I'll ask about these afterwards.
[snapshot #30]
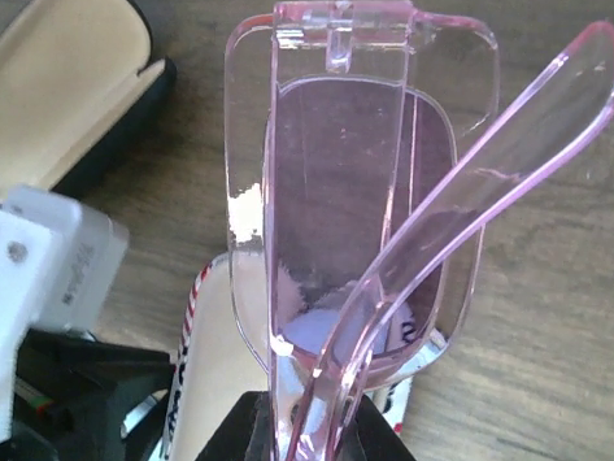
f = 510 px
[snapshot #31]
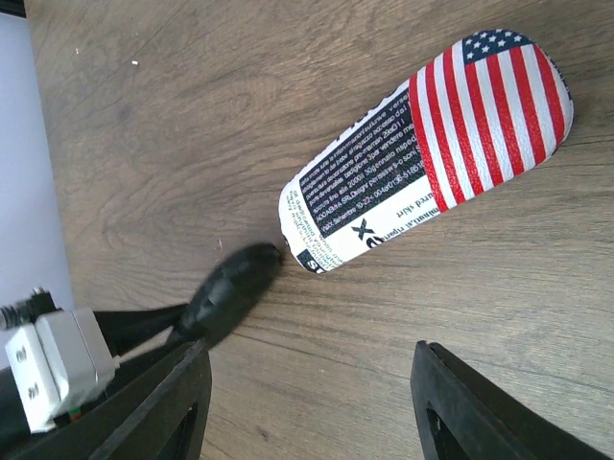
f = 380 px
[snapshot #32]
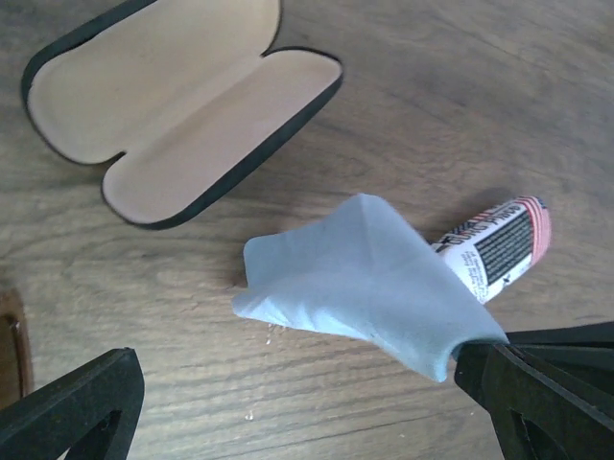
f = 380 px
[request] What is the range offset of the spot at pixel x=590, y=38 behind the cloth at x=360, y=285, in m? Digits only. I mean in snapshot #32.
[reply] 0.316
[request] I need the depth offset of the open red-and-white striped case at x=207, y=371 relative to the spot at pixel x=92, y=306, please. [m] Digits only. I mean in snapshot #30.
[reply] 0.047
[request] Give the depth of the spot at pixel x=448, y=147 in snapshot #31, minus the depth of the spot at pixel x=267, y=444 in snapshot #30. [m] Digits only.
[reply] 0.069
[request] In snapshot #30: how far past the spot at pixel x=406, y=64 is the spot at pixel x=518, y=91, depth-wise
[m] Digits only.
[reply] 0.125
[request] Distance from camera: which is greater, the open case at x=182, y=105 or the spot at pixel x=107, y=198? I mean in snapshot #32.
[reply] open case at x=182, y=105
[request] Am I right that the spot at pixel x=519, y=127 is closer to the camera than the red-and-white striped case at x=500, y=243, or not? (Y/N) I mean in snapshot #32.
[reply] N.
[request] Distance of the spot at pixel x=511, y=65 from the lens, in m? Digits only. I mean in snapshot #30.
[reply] 0.214
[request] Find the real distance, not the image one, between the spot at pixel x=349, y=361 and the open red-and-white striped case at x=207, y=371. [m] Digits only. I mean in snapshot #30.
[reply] 0.149
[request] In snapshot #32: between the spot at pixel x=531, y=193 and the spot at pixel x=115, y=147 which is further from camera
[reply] spot at pixel x=531, y=193
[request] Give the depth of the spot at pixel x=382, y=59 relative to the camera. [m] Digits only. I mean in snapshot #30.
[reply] 0.089
